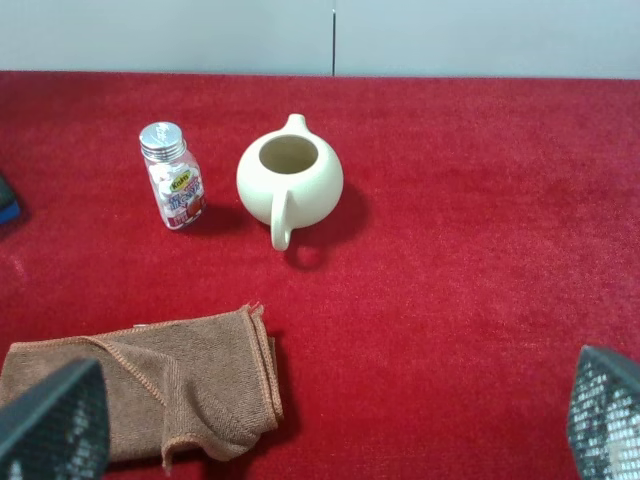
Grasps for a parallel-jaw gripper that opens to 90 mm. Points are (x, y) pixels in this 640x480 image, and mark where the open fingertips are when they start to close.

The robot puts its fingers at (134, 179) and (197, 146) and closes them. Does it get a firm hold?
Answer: Yes

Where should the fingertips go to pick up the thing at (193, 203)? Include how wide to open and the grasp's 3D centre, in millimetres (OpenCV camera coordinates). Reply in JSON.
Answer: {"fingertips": [[133, 175], [207, 160]], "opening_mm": 59, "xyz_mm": [-116, -60, 478]}

